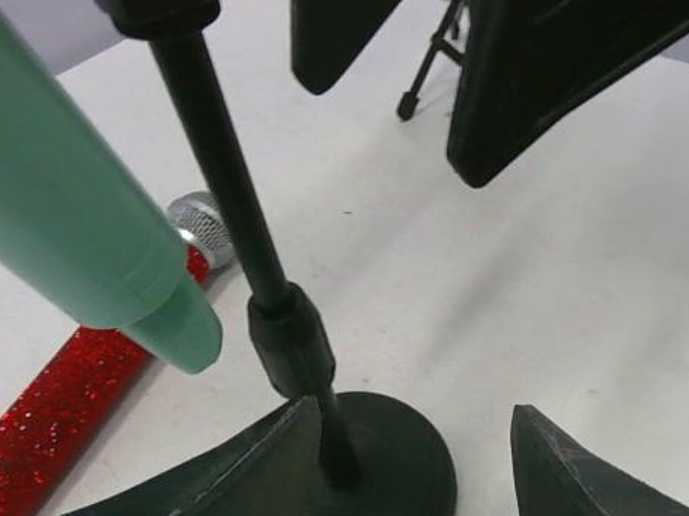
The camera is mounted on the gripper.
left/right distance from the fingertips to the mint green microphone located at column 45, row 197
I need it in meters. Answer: left by 0.068m
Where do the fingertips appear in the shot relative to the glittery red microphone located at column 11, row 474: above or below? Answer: above
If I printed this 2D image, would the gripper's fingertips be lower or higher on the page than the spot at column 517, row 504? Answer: higher
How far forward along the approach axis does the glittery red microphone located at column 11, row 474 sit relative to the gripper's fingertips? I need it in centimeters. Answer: 4.9cm
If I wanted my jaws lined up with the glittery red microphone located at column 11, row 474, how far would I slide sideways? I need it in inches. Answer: left by 8.0in
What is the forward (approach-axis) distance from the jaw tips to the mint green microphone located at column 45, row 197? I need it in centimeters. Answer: 0.9cm
